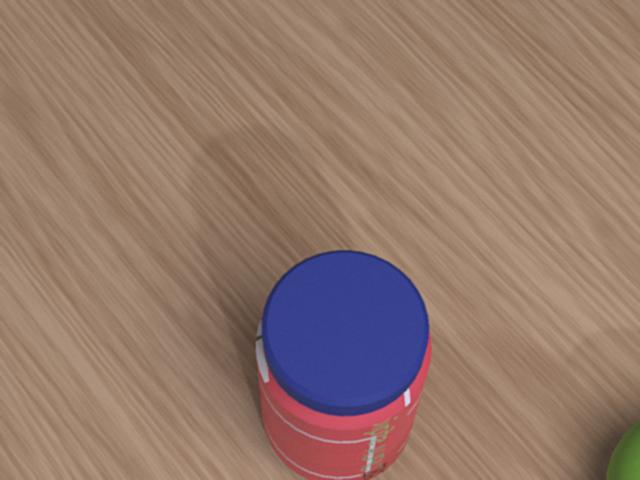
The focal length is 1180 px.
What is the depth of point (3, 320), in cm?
51.2
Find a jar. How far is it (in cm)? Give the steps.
Position in the image: (342, 364)
Endpoints: (257, 365), (429, 365)
Apparent size = 429 - 257 = 172 px
Actual size ~ 6.1 cm
Depth = focal length * actual size / apparent size = 1180 * 6.1 / 172 = 41.8 cm
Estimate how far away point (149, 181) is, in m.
0.543
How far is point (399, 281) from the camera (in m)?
0.409
